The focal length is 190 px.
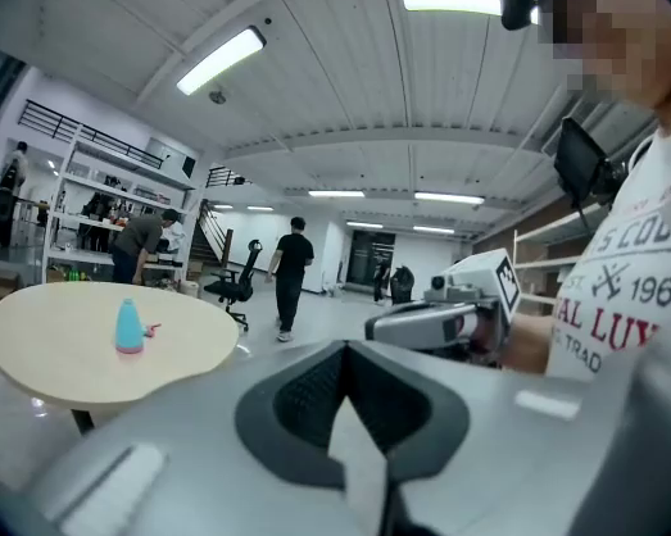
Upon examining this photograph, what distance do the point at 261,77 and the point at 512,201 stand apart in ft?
16.115

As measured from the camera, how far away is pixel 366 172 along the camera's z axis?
337.9cm

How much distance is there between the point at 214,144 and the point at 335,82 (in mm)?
2686

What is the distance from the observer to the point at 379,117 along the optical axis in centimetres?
189.3

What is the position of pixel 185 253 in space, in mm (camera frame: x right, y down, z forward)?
(-2353, -178, 2610)

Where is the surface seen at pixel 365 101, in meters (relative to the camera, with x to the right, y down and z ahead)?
(0.323, -1.841, 1.682)

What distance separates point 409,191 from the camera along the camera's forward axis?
3883 millimetres

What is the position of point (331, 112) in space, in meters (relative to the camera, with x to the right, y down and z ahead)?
(-0.058, -1.904, 1.929)

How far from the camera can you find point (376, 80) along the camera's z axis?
53.26 inches

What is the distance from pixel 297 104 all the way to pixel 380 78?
1.058m

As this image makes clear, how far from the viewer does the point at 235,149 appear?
3.030 metres

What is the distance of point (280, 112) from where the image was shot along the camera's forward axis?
200.3 centimetres

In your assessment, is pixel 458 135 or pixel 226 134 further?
pixel 226 134

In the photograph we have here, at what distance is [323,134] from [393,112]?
3.403 feet

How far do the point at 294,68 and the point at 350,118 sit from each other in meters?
0.931

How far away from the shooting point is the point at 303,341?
9.161 ft

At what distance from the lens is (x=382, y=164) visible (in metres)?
2.998

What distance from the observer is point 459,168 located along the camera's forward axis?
2.568 m

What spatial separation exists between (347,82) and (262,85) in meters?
0.968
